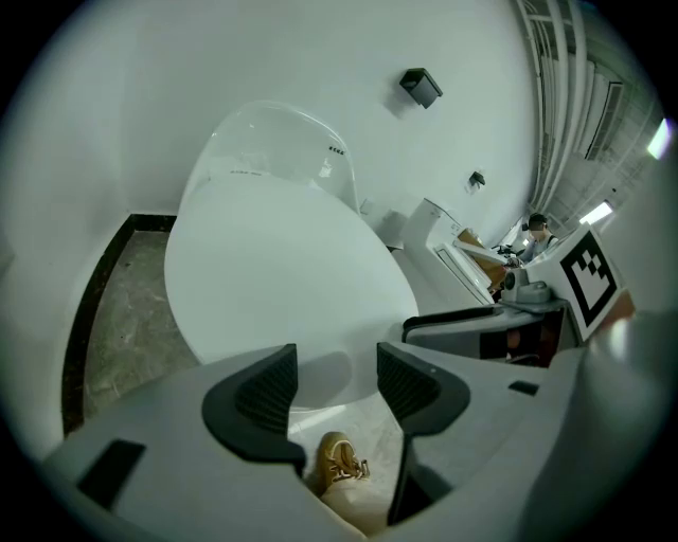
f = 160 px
I need to know: is pixel [299, 126] over 56cm from the camera?
No
Give the depth of pixel [307, 158] relative to the camera. Measure in centimetres. No need to be exact.
About 38cm
In terms of distance from the camera, does pixel [340, 168] exceed pixel [384, 366]?
Yes
what is distance of pixel [425, 229] to the camera
Measure in centimetres. No need to be exact.
About 88cm
Give the depth of pixel [453, 218] relative to the camera. Measure in centimetres. No need to be exact.
About 90cm
